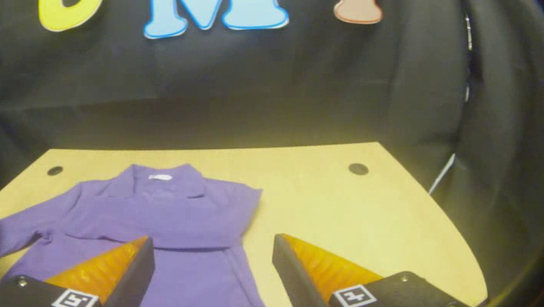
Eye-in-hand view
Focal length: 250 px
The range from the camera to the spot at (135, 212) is 41 centimeters.
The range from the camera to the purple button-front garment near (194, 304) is 24 centimeters.
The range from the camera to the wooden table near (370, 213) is 43 centimeters.
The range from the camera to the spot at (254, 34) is 50 centimeters.
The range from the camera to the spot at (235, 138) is 65 centimeters.
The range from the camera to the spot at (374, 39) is 54 centimeters.
